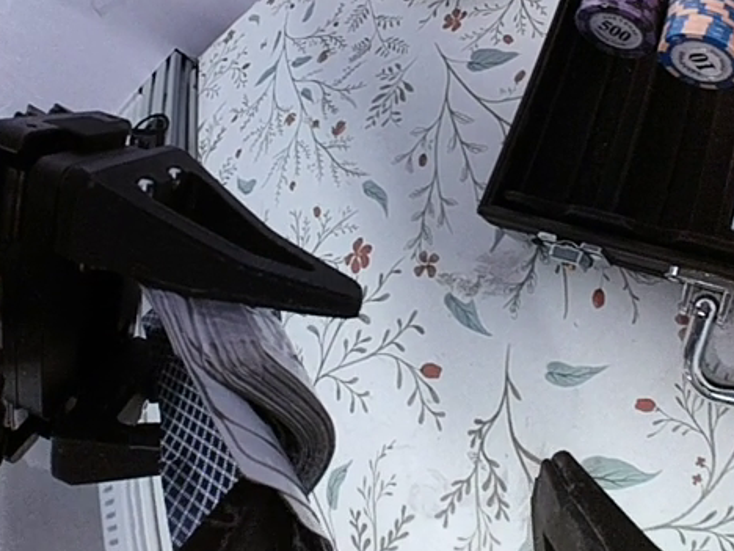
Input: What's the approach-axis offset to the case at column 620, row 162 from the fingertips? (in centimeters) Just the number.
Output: 13.5
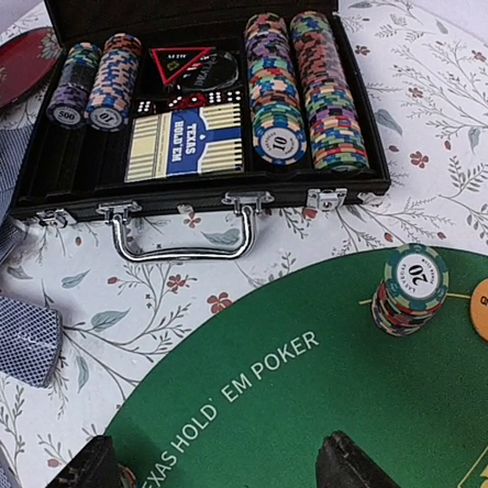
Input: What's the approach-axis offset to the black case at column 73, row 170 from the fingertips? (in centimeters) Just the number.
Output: 25.5
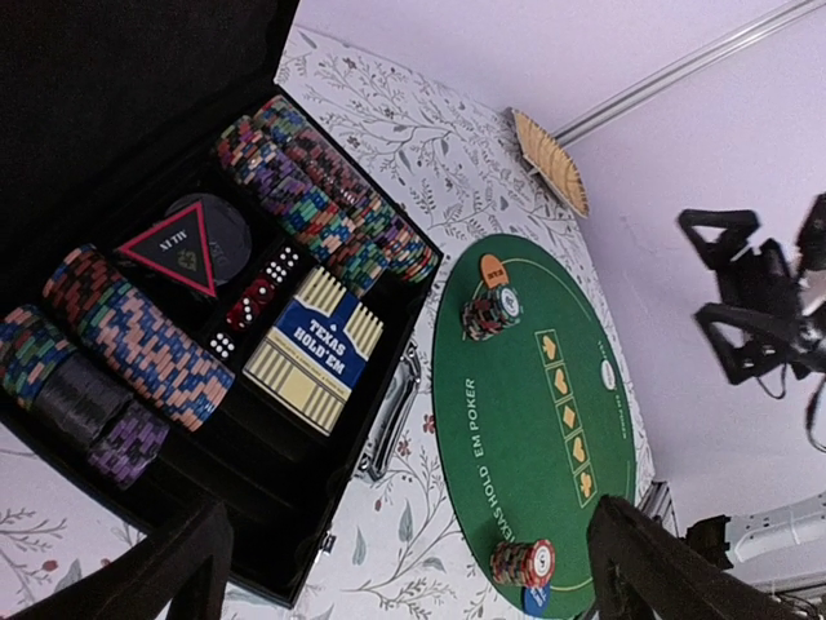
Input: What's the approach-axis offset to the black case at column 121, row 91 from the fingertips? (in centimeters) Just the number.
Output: 12.8
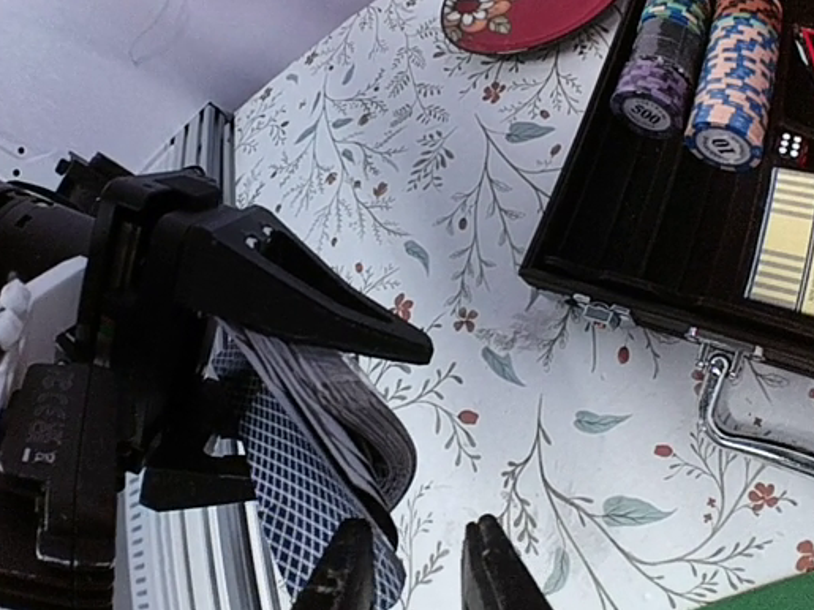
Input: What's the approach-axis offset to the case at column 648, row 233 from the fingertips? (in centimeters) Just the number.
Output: 15.3
